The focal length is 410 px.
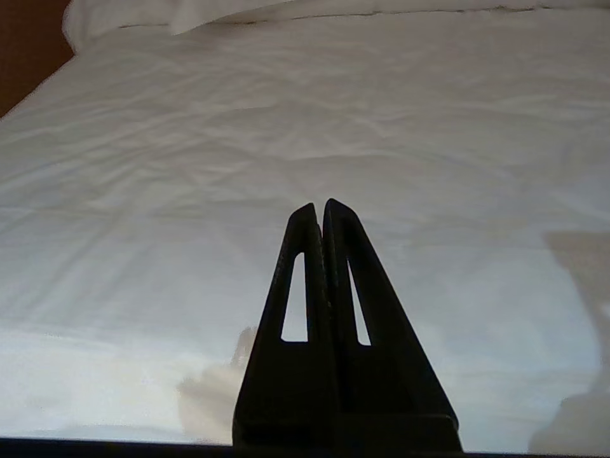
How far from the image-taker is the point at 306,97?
0.733m

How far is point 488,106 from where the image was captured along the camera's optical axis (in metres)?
0.705

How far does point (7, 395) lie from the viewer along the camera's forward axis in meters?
0.483

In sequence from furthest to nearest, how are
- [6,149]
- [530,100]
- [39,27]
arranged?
[39,27] > [530,100] > [6,149]

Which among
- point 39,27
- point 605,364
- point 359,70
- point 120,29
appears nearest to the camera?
point 605,364

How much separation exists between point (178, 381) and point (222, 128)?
1.300ft

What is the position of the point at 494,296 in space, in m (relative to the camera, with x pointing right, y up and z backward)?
(0.189, -0.068, -0.420)

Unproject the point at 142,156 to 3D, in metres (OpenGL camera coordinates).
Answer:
(-0.238, 0.106, -0.590)

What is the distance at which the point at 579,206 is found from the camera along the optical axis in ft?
1.681

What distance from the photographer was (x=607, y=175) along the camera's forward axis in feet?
1.830

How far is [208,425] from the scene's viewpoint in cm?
44.5

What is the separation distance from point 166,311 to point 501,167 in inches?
18.46

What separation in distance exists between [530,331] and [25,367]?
535 mm

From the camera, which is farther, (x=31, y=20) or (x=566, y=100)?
(x=31, y=20)

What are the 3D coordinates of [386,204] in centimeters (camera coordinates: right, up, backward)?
(10.0, 3.0, -51.6)

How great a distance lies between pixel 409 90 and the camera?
0.750 m

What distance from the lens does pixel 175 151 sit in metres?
0.600

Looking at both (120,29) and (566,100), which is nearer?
(566,100)

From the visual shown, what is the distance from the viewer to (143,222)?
488 mm

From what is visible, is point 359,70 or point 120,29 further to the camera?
point 120,29

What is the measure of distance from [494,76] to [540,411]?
0.629 meters

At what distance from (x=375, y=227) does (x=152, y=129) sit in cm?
39.5

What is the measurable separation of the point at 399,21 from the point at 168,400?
970 mm
